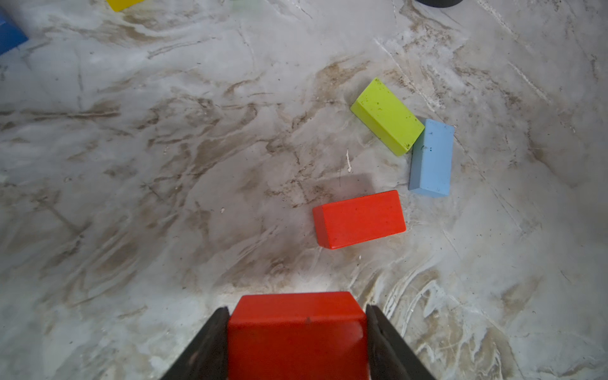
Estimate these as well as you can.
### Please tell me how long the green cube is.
~0.060 meters

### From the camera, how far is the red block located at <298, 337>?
~0.083 meters

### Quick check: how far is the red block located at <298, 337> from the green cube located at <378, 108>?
~0.171 meters

